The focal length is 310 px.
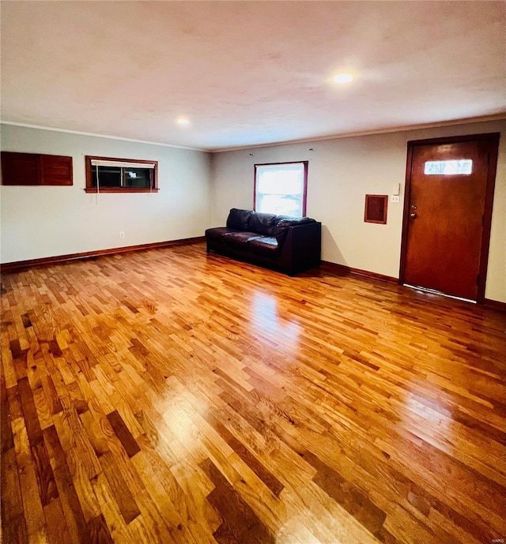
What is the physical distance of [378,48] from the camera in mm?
1990

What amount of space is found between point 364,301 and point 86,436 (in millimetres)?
3362

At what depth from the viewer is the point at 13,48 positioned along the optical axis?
6.97 ft

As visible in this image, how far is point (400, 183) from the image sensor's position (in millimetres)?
4574

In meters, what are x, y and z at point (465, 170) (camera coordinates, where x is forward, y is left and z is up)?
(3.93, -2.73, 1.30)

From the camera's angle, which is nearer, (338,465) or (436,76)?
(338,465)

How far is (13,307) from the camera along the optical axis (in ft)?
11.9

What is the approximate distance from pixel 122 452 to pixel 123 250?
547 cm

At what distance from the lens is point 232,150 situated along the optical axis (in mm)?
7305

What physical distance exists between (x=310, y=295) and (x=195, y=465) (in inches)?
114

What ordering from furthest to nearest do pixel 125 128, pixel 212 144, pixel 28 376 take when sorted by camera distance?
pixel 212 144 → pixel 125 128 → pixel 28 376

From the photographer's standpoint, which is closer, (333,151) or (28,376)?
(28,376)

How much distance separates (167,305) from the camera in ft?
12.2

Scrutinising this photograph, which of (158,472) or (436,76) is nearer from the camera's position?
(158,472)

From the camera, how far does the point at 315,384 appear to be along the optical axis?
7.50 ft

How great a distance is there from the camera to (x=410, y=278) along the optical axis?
4.64 meters

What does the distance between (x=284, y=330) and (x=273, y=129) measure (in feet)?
10.7

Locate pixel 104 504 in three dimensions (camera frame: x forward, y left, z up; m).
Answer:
(1.41, 0.68, -1.07)

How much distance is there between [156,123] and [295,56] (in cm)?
306

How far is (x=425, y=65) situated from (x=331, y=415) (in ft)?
8.47

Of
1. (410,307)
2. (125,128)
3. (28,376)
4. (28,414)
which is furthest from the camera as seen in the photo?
(125,128)

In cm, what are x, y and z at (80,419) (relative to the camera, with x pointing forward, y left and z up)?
(192, 108, -93)

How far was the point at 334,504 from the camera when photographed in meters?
1.43
